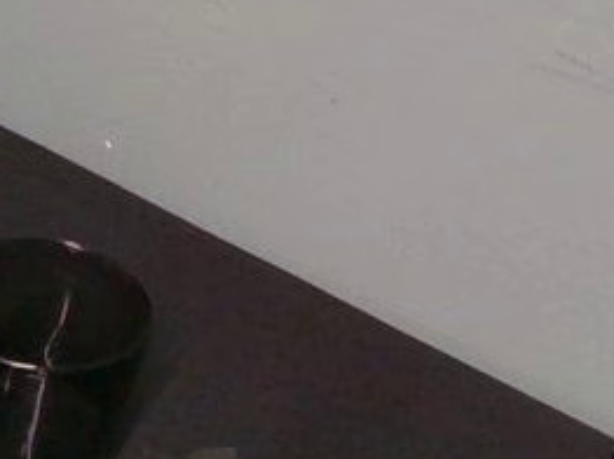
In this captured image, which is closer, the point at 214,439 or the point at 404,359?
the point at 214,439

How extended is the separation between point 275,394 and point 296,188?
0.113m

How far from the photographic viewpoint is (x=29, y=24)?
1.554 ft

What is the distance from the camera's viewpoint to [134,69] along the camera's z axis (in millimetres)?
460

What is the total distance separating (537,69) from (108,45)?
210mm

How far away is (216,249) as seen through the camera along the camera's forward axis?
0.457 meters

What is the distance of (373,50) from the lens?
410 mm

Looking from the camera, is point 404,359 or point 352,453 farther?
point 404,359

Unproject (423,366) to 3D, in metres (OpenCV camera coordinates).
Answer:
(0.054, 0.063, 0.423)

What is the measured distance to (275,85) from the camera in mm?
434

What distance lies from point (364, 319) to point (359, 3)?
0.484 feet

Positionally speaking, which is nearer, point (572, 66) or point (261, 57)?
point (572, 66)

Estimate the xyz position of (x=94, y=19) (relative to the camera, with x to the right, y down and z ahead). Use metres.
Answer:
(-0.103, -0.103, 0.458)

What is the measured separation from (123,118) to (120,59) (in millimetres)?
30

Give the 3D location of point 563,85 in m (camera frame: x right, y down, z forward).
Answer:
(0.109, -0.061, 0.383)

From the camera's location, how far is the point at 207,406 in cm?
35.9

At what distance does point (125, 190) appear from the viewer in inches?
18.85

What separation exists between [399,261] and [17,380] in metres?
0.216

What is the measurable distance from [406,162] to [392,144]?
0.011m

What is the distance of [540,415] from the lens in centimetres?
41.7

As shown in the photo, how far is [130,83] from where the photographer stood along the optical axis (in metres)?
0.463
